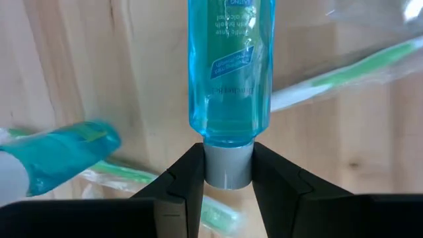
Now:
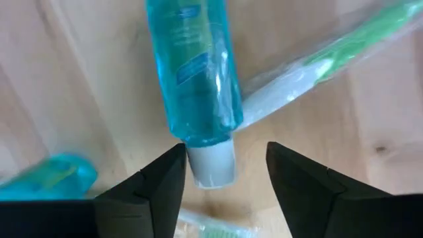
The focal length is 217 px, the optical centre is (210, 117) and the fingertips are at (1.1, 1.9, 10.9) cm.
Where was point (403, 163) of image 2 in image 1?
[370, 180]
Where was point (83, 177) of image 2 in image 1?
[110, 141]
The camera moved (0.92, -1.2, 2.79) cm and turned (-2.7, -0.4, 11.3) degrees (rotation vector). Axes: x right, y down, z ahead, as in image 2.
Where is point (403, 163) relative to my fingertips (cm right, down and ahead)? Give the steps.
Same point in image 1: (370, 180)
Lens distortion: small
Corrected for the turn = (370, 180) rotated by (2.7, 0.4, -11.3) degrees = (379, 137)
Shift in y = 137 - 163 = -26 px
Pixels from centre = 137 - 117 = 20 px
Depth = (focal length * move down - pixels from centre * move ahead) / shift = (217 * (-1.2) - 20 * 2.79) / (-26) = (-260.4 - 55.8) / (-26) = -316.2 / (-26) = 12.2 cm
Right of the camera ≈ 11.1 cm
Down from the camera ≈ 2.6 cm
Offset = (right, down, depth) - fingertips = (11.1, 2.6, 12.2) - (1.1, 1.9, 10.9) = (10.0, 0.7, 1.3) cm
Would closing now pinch that exact spot? no
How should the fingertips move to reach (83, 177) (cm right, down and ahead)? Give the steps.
Same point in image 1: (110, 141)
Lens distortion: small
Corrected for the turn = (110, 141) rotated by (2.7, 0.4, -11.3) degrees = (118, 149)
Shift in x = 118 - 83 = 35 px
Pixels from centre = 118 - 210 = -92 px
Depth = (focal length * move right - pixels from centre * move ahead) / shift = (217 * 0.92 - (-92) * 2.79) / 35 = (199.64 - (-256.68)) / 35 = 456.32 / 35 = 13.0 cm
Right of the camera ≈ -7.7 cm
Down from the camera ≈ 3.7 cm
Offset = (right, down, depth) - fingertips = (-7.7, 3.7, 13.0) - (1.1, 1.9, 10.9) = (-8.8, 1.8, 2.1) cm
Would closing now pinch that exact spot? no
